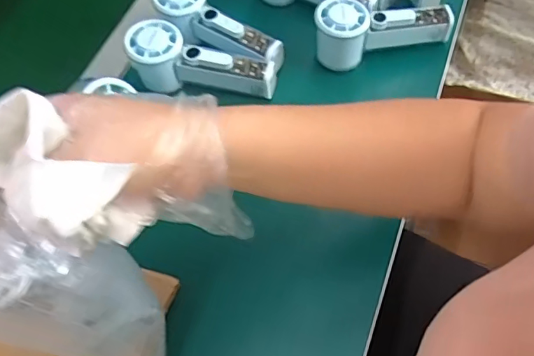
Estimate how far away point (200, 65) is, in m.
0.49
